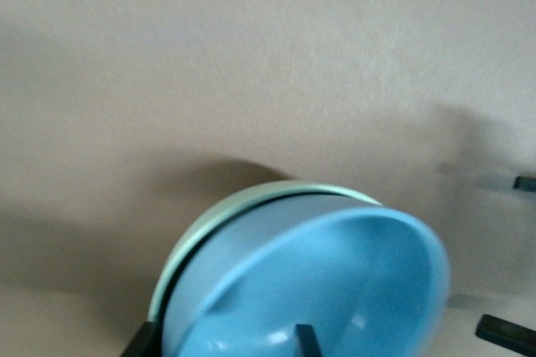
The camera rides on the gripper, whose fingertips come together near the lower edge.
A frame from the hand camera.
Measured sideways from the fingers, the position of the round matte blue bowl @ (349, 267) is 62 millimetres right.
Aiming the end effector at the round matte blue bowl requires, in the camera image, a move up.
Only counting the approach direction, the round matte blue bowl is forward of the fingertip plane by 34 millimetres.
